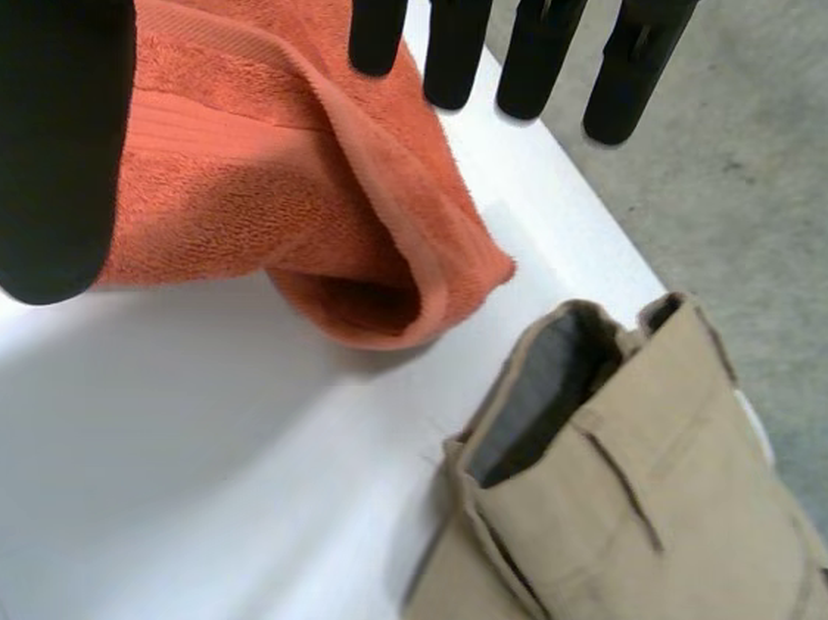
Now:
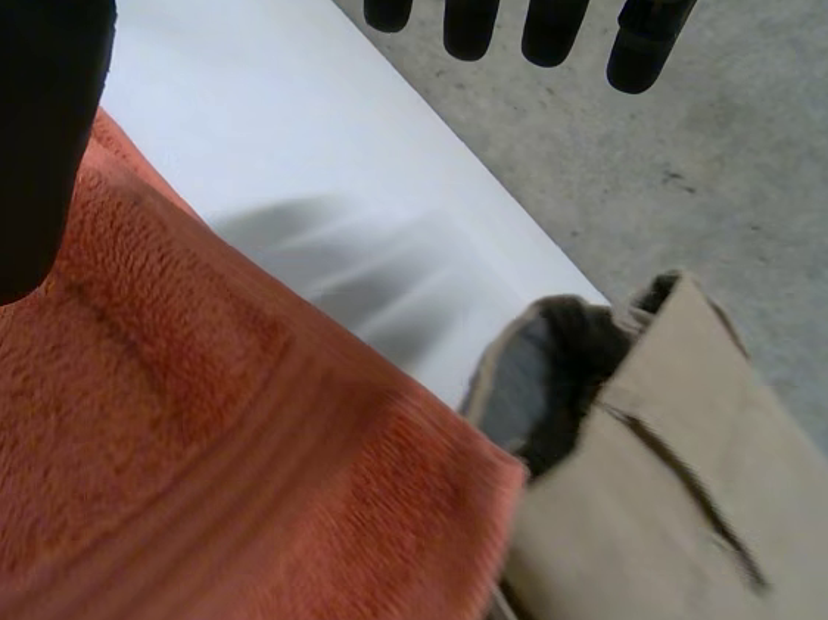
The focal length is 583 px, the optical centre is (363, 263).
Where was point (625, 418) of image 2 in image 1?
[586, 434]
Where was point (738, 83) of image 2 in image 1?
[815, 82]
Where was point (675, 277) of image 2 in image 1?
[680, 301]
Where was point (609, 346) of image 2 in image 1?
[617, 349]
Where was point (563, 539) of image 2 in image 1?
[525, 511]
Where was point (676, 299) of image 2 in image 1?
[673, 323]
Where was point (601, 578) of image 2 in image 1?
[545, 535]
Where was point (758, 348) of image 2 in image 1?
[790, 331]
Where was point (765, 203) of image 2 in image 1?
[821, 201]
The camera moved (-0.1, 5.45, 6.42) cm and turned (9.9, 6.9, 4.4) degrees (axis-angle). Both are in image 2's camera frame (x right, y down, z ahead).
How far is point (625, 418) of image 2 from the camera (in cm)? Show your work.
Match in image 1: (586, 434)
Lens distortion: small
Corrected for the turn = (586, 434) rotated by (-9.9, -6.9, -4.4) degrees = (537, 525)
Shift in y = 525 - 418 = 107 px
Pixels from centre = 525 - 263 = 262 px
Depth = (focal length × move down - pixels from centre × move ahead) / shift = (583 × 5.45 - 262 × 6.42) / 107 = (3177.35 - 1682.04) / 107 = 1495.31 / 107 = 14.0 cm
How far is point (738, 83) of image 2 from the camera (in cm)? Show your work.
Match in image 1: (815, 82)
Lens distortion: small
Corrected for the turn = (815, 82) rotated by (-9.9, -6.9, -4.4) degrees = (688, 170)
Shift in y = 170 - 83 = 87 px
Pixels from centre = 170 - 263 = -93 px
Depth = (focal length × move down - pixels from centre × move ahead) / shift = (583 × 5.45 - (-93) × 6.42) / 87 = (3177.35 - (-597.06)) / 87 = 3774.41 / 87 = 43.4 cm
